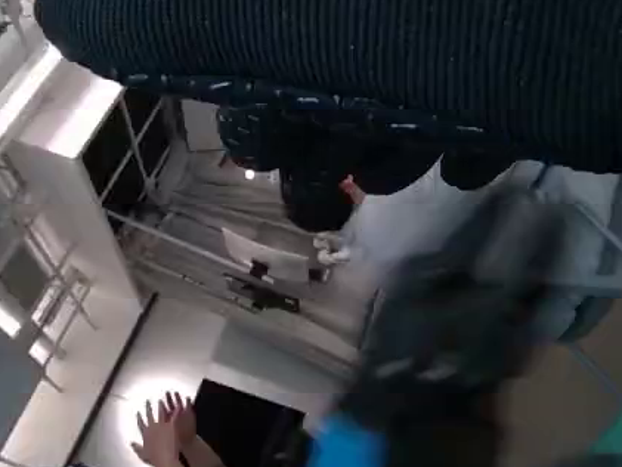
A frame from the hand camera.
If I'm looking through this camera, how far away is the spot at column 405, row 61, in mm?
~80 millimetres
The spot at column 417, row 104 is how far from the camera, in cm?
~8.2 centimetres
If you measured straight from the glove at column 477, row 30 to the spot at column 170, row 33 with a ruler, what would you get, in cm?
~4.2 centimetres
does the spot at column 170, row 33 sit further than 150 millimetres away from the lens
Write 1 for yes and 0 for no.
0
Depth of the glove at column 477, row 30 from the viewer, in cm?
~7.6 centimetres
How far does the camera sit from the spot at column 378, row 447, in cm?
~18.0 centimetres
